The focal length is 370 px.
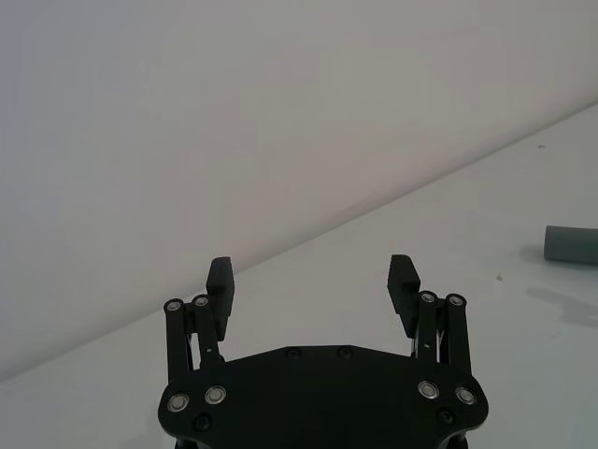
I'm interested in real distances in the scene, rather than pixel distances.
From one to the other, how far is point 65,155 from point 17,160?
0.030 metres

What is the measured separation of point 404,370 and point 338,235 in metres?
0.287

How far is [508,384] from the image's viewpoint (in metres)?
0.220

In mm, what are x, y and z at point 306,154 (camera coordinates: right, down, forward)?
(9, -73, 377)

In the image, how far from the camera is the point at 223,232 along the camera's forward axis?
1.179 feet

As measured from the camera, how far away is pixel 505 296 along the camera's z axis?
0.921 feet

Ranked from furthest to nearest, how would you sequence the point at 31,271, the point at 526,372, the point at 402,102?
the point at 402,102, the point at 31,271, the point at 526,372

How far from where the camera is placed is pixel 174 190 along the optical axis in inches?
12.54

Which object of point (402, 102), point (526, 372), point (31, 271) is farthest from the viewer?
point (402, 102)

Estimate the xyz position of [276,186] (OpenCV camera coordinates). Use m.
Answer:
(-0.022, -0.040, 0.371)

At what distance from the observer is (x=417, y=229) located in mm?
372

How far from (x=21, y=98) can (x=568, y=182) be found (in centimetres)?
53.1

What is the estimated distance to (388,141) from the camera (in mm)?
431

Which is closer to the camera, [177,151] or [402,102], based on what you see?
[177,151]

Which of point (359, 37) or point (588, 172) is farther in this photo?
point (588, 172)

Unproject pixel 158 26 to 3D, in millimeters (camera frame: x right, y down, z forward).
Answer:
(-102, -145, 265)

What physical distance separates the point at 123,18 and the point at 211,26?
0.205ft

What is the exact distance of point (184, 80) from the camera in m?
0.288

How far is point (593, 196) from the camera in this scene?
388 mm

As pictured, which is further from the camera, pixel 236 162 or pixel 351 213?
pixel 351 213

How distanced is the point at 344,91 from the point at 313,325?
232 millimetres

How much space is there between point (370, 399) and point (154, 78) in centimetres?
27.3

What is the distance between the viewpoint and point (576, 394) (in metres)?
0.211
